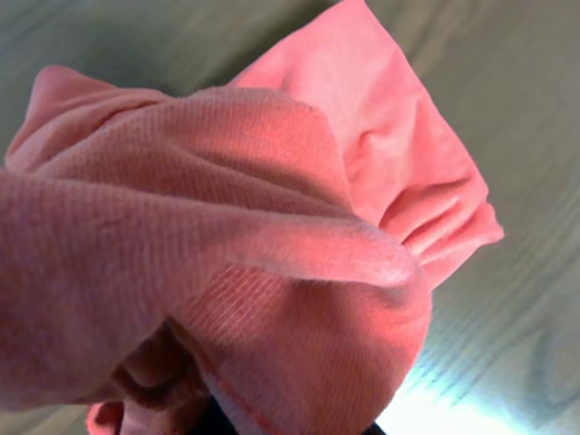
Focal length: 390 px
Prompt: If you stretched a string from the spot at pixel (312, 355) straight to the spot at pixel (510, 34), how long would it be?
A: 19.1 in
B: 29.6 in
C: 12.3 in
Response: C

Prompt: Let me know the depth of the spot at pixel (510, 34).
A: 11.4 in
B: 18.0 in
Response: A

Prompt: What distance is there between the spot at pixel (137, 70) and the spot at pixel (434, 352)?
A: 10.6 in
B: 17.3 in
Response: A

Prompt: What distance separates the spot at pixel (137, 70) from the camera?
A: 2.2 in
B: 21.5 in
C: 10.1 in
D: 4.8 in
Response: C

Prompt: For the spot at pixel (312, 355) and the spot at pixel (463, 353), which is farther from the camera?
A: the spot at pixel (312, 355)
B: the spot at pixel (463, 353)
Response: B

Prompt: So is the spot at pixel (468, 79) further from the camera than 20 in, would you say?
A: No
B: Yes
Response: A

